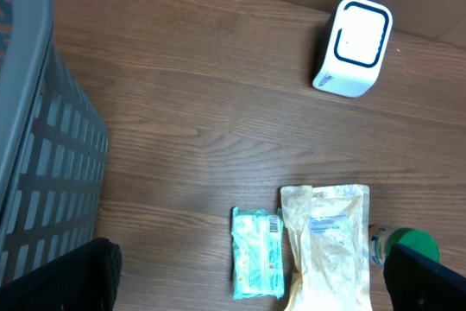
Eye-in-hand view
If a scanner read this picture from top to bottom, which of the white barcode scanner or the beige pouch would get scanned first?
the white barcode scanner
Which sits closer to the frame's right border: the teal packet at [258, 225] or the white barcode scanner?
the white barcode scanner
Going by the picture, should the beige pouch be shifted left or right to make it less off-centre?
left
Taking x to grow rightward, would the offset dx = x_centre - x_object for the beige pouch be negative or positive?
negative
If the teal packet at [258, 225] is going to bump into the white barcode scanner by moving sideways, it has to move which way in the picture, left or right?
right
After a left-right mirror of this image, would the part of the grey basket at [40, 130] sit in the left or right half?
right
